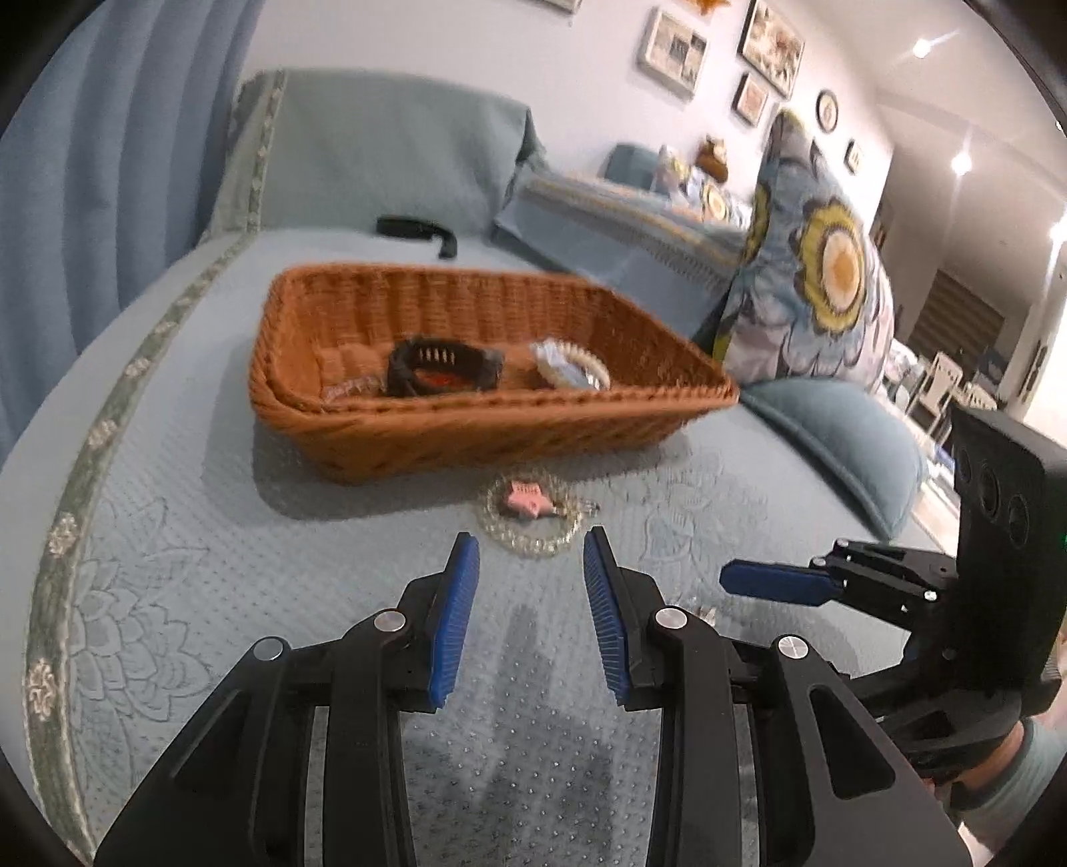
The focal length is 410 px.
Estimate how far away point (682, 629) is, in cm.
7.2
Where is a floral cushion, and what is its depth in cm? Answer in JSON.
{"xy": [809, 305], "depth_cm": 39.7}
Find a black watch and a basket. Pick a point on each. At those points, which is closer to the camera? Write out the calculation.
Black watch: pixel (401, 377), depth ≈ 18.9 cm
Basket: pixel (331, 326), depth ≈ 26.5 cm
Depths: 18.9 < 26.5
Closer: black watch
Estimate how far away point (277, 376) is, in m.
0.138
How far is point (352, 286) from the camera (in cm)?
26.2
